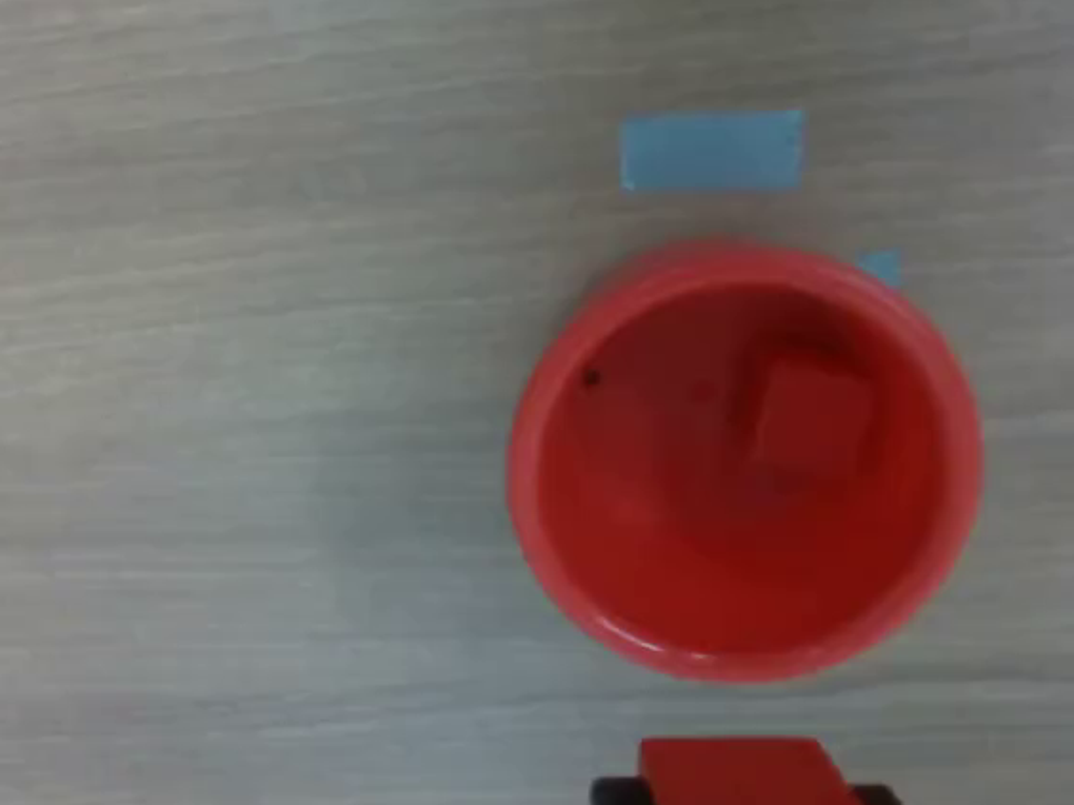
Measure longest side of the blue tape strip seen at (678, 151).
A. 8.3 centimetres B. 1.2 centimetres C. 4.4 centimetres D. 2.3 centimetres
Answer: C
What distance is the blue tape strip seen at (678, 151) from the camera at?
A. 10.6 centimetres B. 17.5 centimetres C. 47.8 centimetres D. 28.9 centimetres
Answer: D
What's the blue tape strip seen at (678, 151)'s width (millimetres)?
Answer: 18 millimetres
